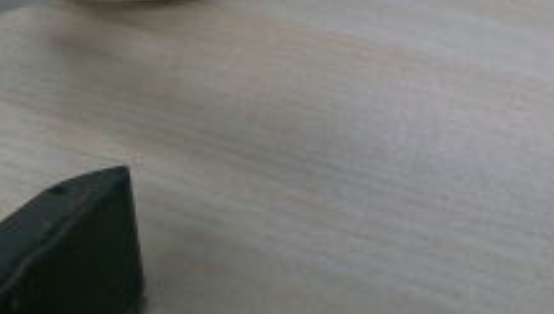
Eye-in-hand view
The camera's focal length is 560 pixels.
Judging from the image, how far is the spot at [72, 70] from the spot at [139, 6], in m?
approximately 0.021 m
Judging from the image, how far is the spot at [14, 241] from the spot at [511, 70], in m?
approximately 0.096 m
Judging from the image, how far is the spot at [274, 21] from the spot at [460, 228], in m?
approximately 0.062 m
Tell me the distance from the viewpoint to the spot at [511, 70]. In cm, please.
approximately 11.3 cm
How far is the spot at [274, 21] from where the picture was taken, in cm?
approximately 12.6 cm
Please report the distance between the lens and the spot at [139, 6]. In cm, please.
approximately 13.3 cm
